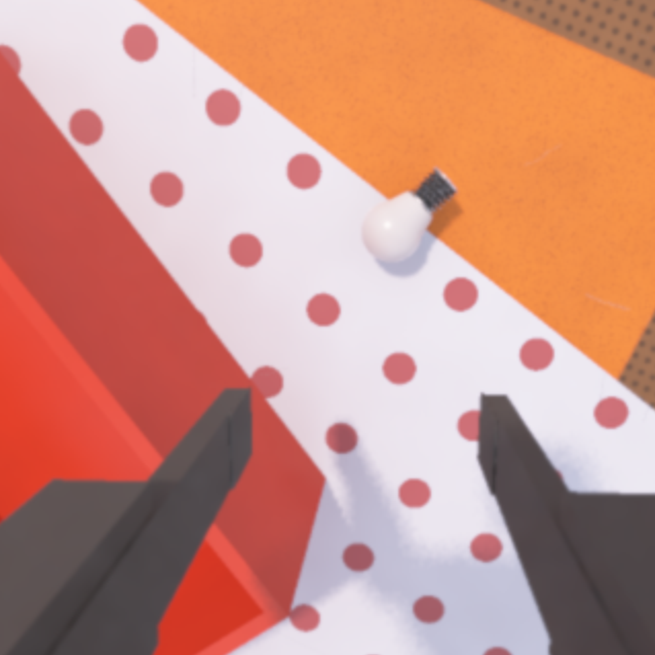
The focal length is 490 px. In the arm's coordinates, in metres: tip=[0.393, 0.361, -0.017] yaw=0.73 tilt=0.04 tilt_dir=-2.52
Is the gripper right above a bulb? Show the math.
Bulb: pixel (405, 218)
Where the gripper would land: (377, 346)
Gap right in the picture ≈ 0.010 m
Gap up in the picture ≈ 0.055 m
Picture right, in the arm's axes = (cos(yaw), sin(yaw)) = (cos(0.73), sin(0.73)) = (0.745, 0.667)
Picture up, in the arm's axes = (-sin(yaw), cos(yaw)) = (-0.667, 0.745)
Move = gap right · picture right + gap up · picture up = 0.010 · (0.745, 0.667) + 0.055 · (-0.667, 0.745) = (-0.029, 0.048) m
Goal = tip + move = (0.393, 0.361) + (-0.029, 0.048) = (0.364, 0.409) m
Distance to move = √((-0.029)² + 0.048²) = 0.056 m
Lined up (within 0.02 m)? 0.056 ≥ 0.02, so no
